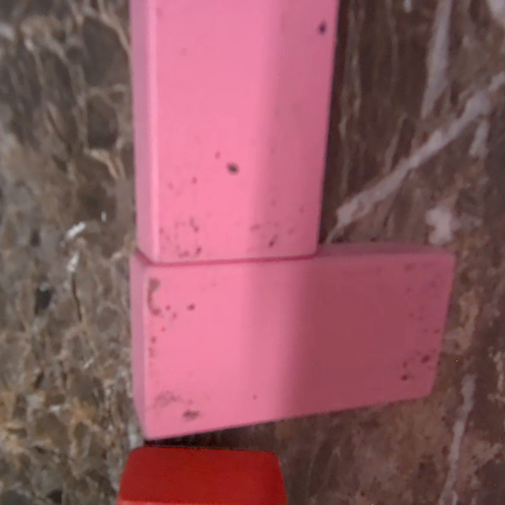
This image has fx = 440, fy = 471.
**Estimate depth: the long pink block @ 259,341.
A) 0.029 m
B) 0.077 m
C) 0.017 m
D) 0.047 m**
B)

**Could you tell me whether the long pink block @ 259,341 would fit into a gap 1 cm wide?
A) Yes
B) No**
B)

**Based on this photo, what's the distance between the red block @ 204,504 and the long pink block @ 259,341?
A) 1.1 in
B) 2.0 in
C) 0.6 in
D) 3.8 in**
A)

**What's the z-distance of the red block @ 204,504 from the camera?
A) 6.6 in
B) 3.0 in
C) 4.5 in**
B)

